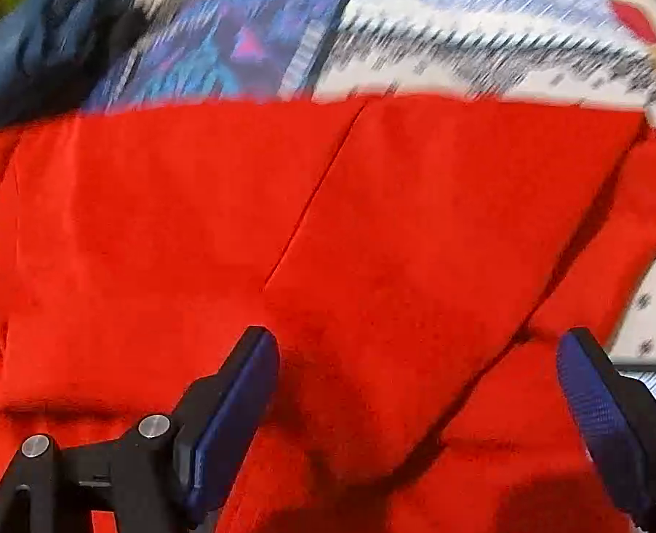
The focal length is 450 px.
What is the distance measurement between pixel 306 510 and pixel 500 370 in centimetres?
8.4

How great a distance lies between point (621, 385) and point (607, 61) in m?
0.240

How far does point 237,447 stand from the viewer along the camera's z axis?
9.0cm

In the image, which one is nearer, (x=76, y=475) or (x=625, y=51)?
(x=76, y=475)

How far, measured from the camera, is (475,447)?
142mm

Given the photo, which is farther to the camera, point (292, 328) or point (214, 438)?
point (292, 328)

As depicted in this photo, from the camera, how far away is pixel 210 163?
220 millimetres

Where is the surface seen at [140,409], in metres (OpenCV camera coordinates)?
(-0.075, 0.056, 0.159)

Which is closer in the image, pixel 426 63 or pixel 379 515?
pixel 379 515

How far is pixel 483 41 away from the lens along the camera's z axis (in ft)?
0.849

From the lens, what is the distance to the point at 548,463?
129mm

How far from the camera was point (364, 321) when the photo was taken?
165 mm

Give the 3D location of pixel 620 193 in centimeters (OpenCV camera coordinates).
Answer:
(13.6, -3.2, 17.6)

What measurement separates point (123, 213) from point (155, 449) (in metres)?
0.176

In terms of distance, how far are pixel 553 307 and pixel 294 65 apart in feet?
0.725

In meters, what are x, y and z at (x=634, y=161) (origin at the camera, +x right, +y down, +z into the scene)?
(0.149, -0.050, 0.178)

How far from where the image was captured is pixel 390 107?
20.2 centimetres

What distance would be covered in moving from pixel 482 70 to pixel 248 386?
0.241m

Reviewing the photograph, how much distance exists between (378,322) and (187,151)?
0.140 meters

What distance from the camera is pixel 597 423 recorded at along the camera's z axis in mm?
77

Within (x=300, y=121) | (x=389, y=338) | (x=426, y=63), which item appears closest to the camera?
(x=389, y=338)

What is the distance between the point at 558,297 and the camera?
15.7cm

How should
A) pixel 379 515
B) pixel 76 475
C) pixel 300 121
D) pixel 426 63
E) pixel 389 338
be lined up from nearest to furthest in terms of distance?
pixel 76 475, pixel 379 515, pixel 389 338, pixel 300 121, pixel 426 63
